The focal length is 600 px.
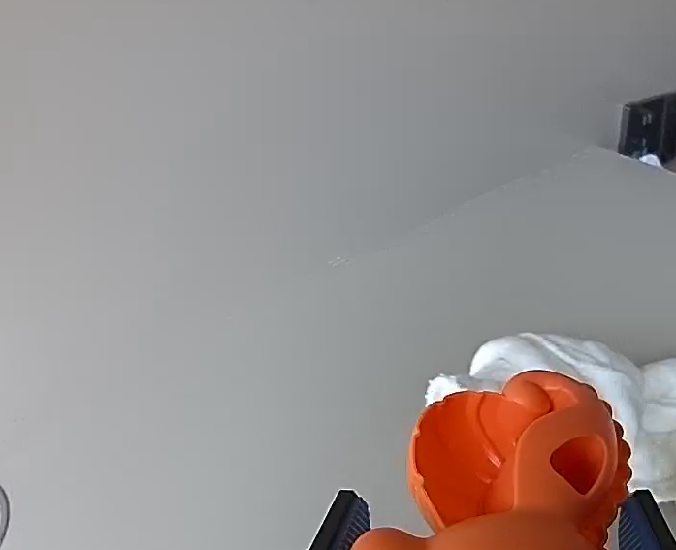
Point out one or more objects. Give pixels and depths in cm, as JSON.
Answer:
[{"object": "grey desk", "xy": [156, 358], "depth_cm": 32.0}]

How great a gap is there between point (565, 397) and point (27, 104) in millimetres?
249

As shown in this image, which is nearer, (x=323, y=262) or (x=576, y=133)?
(x=323, y=262)

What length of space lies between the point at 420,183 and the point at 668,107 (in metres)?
0.376

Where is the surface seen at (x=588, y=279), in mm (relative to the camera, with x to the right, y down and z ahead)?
(149, 1, 339)

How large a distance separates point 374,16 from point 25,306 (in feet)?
0.801

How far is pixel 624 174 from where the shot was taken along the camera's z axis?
1.567 ft

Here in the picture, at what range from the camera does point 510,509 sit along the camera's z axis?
94 mm

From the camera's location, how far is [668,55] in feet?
1.850

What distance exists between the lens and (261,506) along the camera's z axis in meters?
0.227

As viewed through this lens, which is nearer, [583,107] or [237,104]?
[237,104]

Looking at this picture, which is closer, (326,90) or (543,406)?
(543,406)

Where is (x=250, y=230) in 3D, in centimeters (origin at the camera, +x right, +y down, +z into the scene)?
(-5.0, -2.6, 34.1)

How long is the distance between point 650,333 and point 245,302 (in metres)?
0.231

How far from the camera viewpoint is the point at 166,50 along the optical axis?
0.886ft

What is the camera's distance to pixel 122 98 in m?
0.267

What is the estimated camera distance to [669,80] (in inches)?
23.09

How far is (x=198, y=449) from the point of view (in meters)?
0.258
